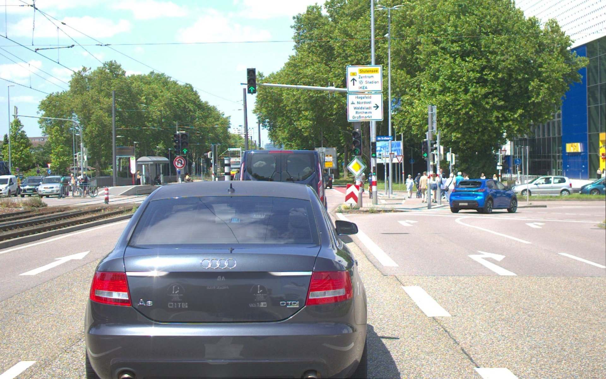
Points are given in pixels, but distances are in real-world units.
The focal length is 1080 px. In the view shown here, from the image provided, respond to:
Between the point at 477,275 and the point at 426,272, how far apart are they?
0.85 m

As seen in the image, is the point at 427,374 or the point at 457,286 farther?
the point at 457,286

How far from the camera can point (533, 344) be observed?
9540 millimetres

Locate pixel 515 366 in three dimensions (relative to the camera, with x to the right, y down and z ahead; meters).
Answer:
(1.67, 1.39, 8.42)

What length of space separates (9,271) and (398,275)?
19.4 feet

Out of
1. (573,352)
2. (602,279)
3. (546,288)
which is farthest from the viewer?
(602,279)

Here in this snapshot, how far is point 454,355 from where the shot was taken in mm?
8962

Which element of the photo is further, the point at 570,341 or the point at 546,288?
the point at 546,288

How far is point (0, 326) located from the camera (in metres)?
10.6

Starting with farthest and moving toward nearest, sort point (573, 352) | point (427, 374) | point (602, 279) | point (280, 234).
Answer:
point (602, 279) > point (573, 352) > point (427, 374) > point (280, 234)

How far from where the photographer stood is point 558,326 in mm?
10675

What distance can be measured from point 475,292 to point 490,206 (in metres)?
31.3

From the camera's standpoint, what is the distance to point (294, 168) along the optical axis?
22.3m

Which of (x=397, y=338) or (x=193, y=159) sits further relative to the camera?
(x=193, y=159)

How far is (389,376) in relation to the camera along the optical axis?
26.6ft

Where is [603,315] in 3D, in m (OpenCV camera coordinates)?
(3.22, 1.38, 11.53)

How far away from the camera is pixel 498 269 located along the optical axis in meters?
17.0

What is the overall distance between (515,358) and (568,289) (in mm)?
5778

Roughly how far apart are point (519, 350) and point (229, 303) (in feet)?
12.7

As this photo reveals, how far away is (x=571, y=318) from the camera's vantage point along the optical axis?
37.1 ft

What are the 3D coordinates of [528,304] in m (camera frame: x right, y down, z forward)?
(2.63, 1.36, 12.47)

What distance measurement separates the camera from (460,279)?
15459 millimetres

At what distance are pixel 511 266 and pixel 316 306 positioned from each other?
38.6 ft
